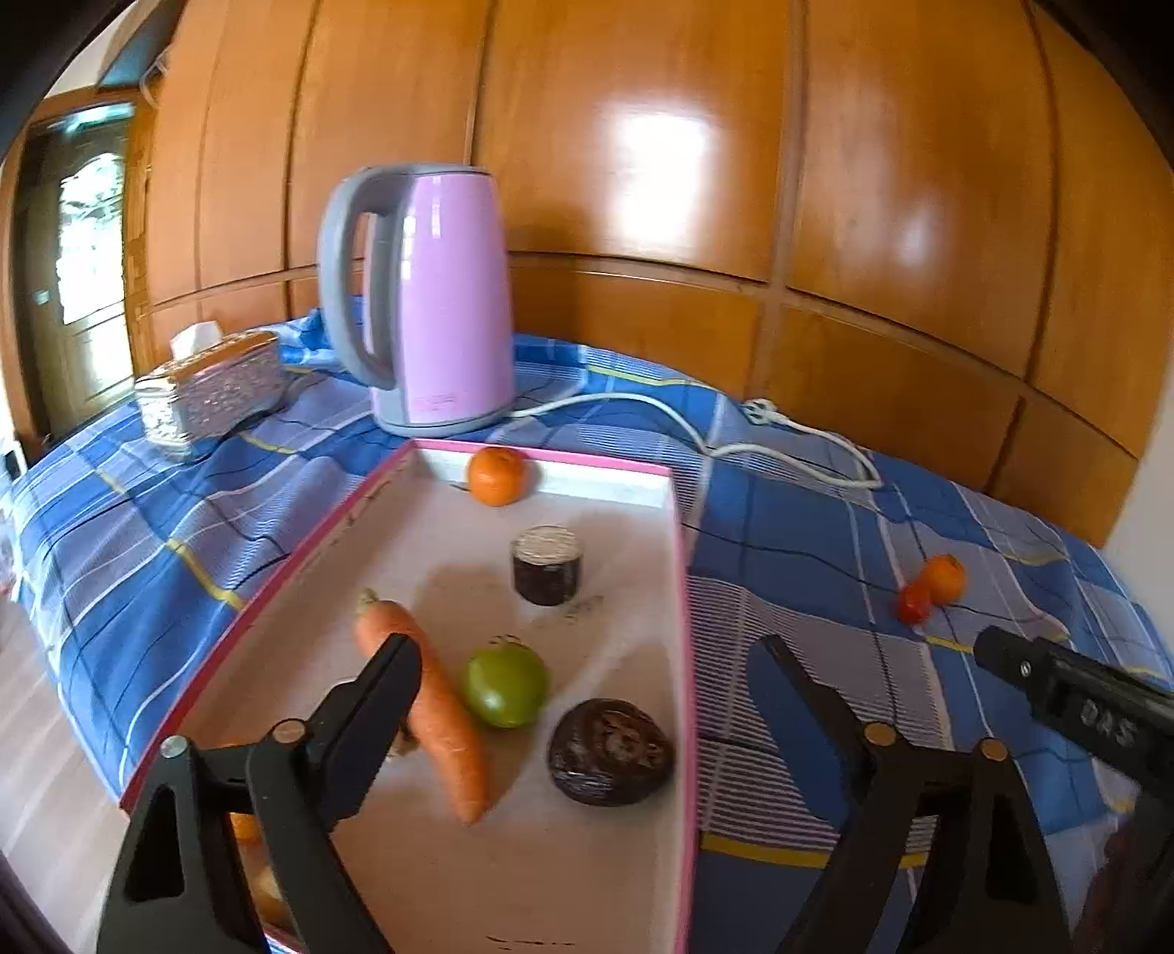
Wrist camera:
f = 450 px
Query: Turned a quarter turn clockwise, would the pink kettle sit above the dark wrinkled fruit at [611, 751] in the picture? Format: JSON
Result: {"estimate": "yes"}
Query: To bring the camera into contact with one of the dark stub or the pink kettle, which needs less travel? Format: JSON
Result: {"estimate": "the dark stub"}
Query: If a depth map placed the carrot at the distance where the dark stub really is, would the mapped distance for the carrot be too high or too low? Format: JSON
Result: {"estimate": "too high"}
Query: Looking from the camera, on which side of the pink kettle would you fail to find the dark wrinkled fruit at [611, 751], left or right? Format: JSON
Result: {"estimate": "left"}
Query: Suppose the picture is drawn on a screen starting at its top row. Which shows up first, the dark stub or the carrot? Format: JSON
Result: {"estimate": "the dark stub"}
